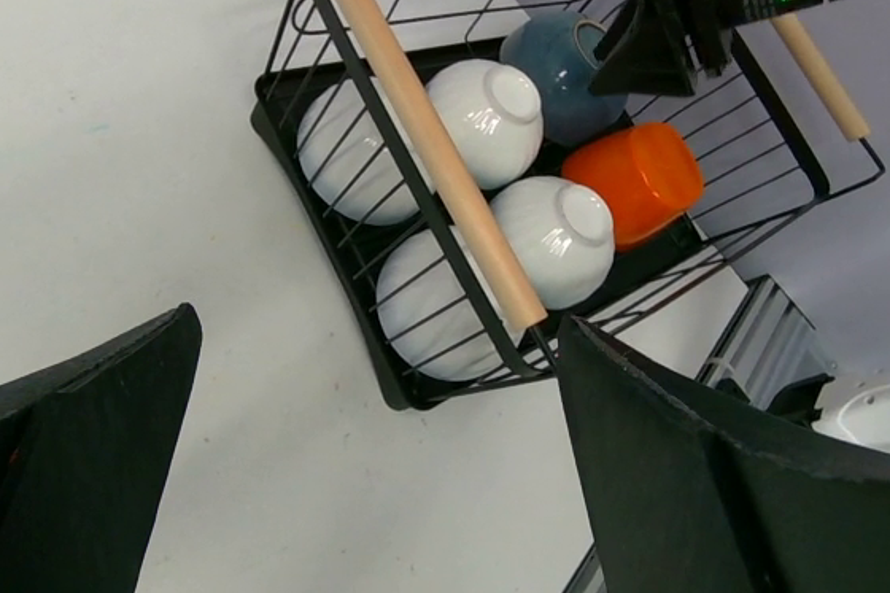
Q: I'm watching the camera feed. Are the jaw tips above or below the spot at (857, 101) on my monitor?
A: below
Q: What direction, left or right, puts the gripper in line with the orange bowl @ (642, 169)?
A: right
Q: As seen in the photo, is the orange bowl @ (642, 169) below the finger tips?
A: no
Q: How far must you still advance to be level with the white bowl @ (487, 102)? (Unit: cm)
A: 33.7
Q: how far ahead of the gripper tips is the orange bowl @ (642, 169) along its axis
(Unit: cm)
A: 31.6
